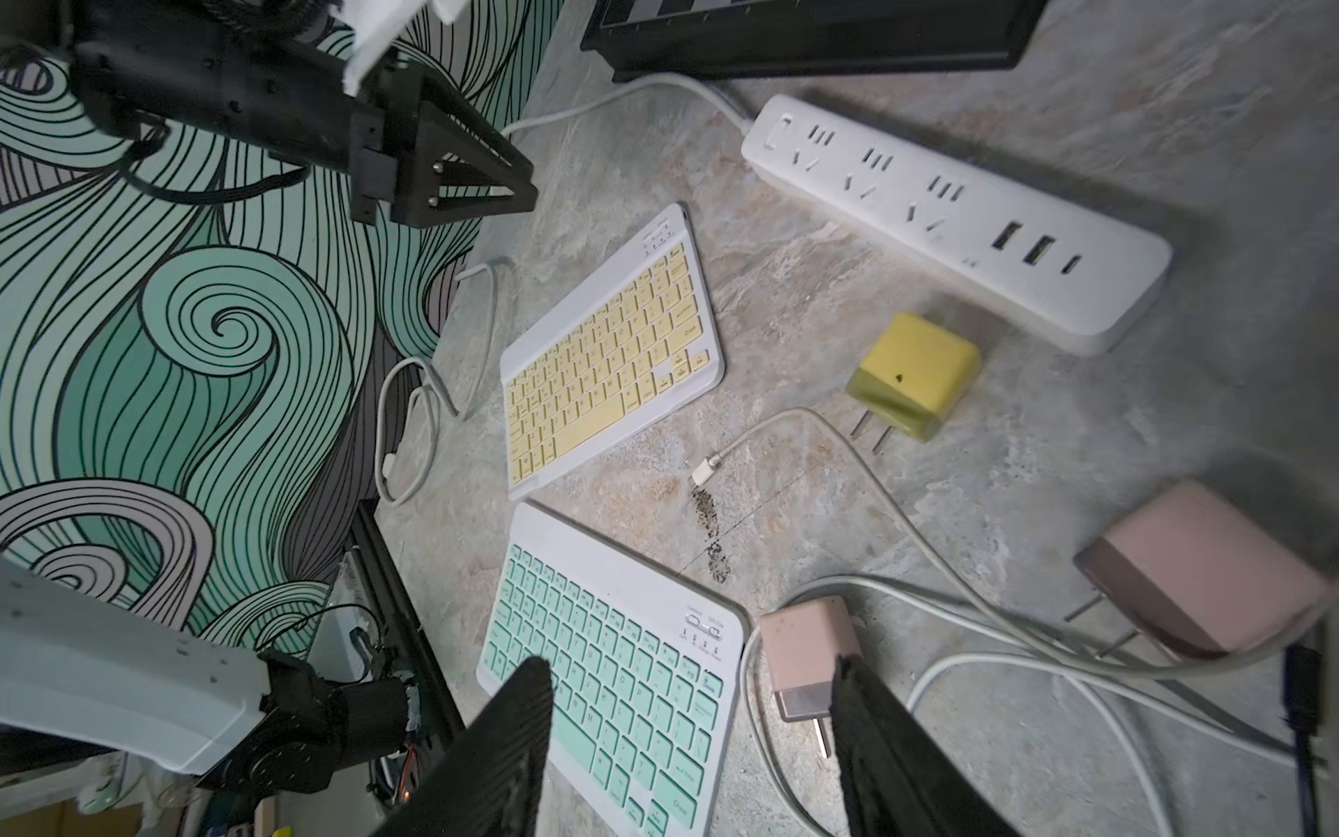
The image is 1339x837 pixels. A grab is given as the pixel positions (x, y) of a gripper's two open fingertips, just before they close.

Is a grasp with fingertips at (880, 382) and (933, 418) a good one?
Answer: No

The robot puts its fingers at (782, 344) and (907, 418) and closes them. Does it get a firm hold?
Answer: No

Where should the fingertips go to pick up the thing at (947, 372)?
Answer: [[864, 347], [971, 441]]

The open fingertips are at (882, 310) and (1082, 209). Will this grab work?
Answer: No

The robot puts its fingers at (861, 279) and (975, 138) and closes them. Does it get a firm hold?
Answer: Yes

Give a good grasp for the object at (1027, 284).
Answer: [[863, 263], [949, 148]]

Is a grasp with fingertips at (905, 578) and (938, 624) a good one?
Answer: No

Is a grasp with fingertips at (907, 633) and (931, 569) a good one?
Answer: Yes

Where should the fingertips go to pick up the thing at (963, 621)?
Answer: [[915, 633], [923, 567]]

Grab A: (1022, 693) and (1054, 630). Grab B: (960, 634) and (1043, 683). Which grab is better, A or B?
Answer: A

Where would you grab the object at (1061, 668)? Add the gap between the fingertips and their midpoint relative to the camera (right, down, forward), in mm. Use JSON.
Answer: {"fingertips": [[980, 616], [1020, 701]], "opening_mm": 30, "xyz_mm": [129, 92, 190]}

